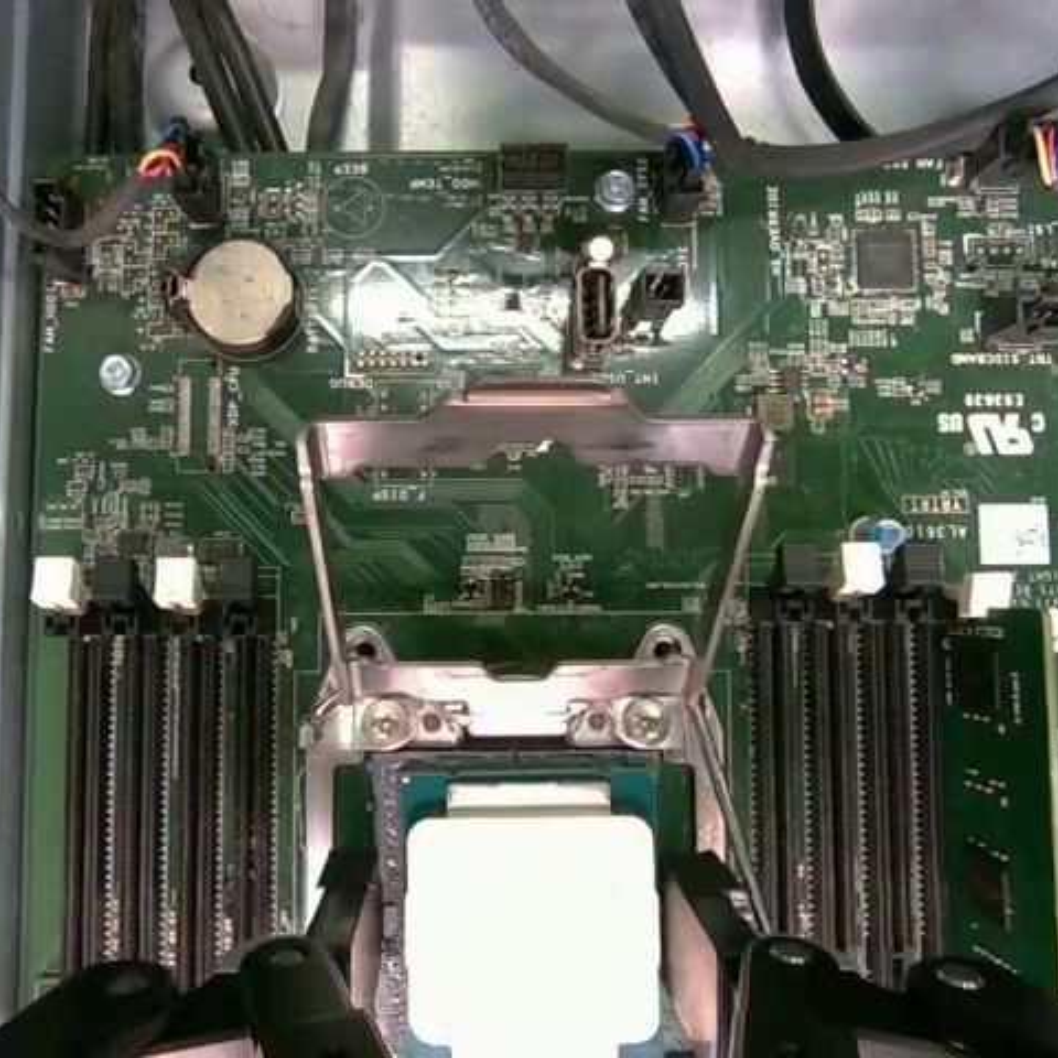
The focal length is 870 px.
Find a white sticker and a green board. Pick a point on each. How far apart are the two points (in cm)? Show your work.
White sticker: at (1015, 538), depth ≈ 16.3 cm
Green board: at (838, 303), depth ≈ 16.6 cm
Difference in the image plane ≈ 5.5 cm
Depth difference = 16.6 - 16.3 = 0.3 cm
Distance = sqrt(difference in the image plane^2 + depth difference^2) = sqrt(5.5^2 + 0.3^2) = 5.5 cm
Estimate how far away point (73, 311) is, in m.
0.17
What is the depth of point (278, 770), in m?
0.16
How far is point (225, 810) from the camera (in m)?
0.16
